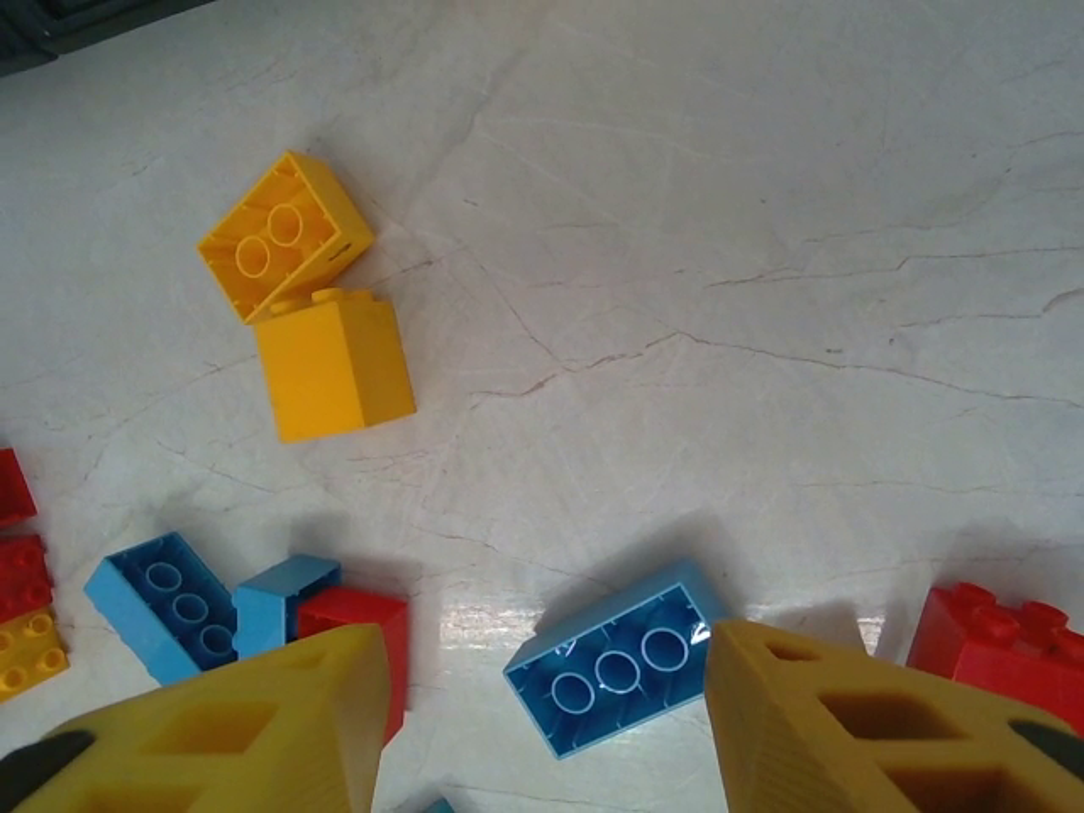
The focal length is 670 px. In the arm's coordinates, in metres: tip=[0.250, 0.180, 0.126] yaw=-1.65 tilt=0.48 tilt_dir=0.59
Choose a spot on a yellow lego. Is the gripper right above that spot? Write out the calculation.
Yellow lego: pixel (292, 236)
Going straight down, the gripper lands at: (659, 490)
Error right in the image ~ -0.112 m
Error up in the image ~ 0.079 m
Image right, in the arm's axes = (cos(yaw), sin(yaw)) = (cos(-1.65), sin(-1.65)) = (-0.079, -0.997)
Image up, in the arm's axes = (-sin(yaw), cos(yaw)) = (0.997, -0.079)
Move = error right * image right + error up * image up = -0.112 * (-0.079, -0.997) + 0.079 * (0.997, -0.079) = (0.088, 0.105) m
Goal = tip + move = (0.250, 0.180) + (0.088, 0.105) = (0.338, 0.285) m
Length of the move = sqrt(0.088**2 + 0.105**2) = 0.137 m
Lined up (within 0.02 m)? 0.137 >= 0.02, so no
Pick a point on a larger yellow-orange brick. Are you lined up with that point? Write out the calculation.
Larger yellow-orange brick: pixel (332, 359)
Going straight down, the gripper lands at: (659, 490)
Error right in the image ~ -0.091 m
Error up in the image ~ 0.041 m
Image right, in the arm's axes = (cos(yaw), sin(yaw)) = (cos(-1.65), sin(-1.65)) = (-0.079, -0.997)
Image up, in the arm's axes = (-sin(yaw), cos(yaw)) = (0.997, -0.079)
Move = error right * image right + error up * image up = -0.091 * (-0.079, -0.997) + 0.041 * (0.997, -0.079) = (0.048, 0.087) m
Goal = tip + move = (0.250, 0.180) + (0.048, 0.087) = (0.298, 0.267) m
Length of the move = sqrt(0.048**2 + 0.087**2) = 0.099 m
Lined up (within 0.02 m)? 0.099 >= 0.02, so no
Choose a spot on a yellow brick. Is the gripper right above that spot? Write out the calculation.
Yellow brick: pixel (31, 651)
Going straight down, the gripper lands at: (659, 490)
Error right in the image ~ -0.265 m
Error up in the image ~ -0.083 m
Image right, in the arm's axes = (cos(yaw), sin(yaw)) = (cos(-1.65), sin(-1.65)) = (-0.079, -0.997)
Image up, in the arm's axes = (-sin(yaw), cos(yaw)) = (0.997, -0.079)
Move = error right * image right + error up * image up = -0.265 * (-0.079, -0.997) + (-0.083) * (0.997, -0.079) = (-0.062, 0.271) m
Goal = tip + move = (0.250, 0.180) + (-0.062, 0.271) = (0.188, 0.451) m
Length of the move = sqrt((-0.062)**2 + 0.271**2) = 0.278 m
Lined up (within 0.02 m)? 0.278 >= 0.02, so no
